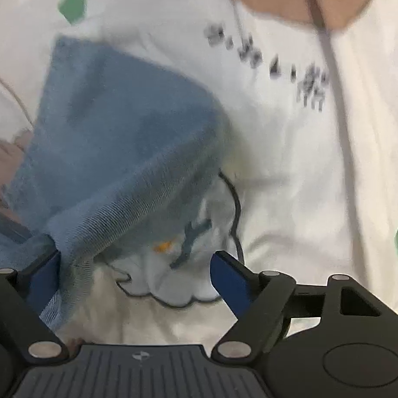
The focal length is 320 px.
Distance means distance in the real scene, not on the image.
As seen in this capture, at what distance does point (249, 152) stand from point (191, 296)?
117mm

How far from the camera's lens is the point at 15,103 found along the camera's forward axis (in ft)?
1.096

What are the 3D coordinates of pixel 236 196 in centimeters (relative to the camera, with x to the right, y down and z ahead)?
(2.6, -0.2, 22.4)

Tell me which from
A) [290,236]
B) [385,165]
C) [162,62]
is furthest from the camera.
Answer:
[162,62]

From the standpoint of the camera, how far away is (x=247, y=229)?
22.0 centimetres

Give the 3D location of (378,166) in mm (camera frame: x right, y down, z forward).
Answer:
(112, -18, 176)

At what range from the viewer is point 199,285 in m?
0.238

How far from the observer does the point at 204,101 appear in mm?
224

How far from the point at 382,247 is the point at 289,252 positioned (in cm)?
6.4

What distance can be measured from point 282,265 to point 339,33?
0.157m

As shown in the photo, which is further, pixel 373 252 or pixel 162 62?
pixel 162 62

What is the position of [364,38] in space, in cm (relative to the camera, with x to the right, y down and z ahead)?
(11.1, -9.9, 16.8)

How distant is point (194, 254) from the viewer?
23.8 centimetres

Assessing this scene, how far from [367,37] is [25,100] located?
0.358 m

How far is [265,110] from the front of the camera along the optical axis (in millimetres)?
209

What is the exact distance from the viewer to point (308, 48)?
0.188m

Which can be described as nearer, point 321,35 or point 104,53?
point 321,35

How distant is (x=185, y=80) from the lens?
232mm

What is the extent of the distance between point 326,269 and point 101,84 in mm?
234

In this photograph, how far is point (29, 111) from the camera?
0.328m

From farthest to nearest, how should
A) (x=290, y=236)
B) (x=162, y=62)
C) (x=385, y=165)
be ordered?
(x=162, y=62)
(x=290, y=236)
(x=385, y=165)

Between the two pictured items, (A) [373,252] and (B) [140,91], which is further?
(B) [140,91]

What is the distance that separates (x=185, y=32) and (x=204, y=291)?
0.200 metres
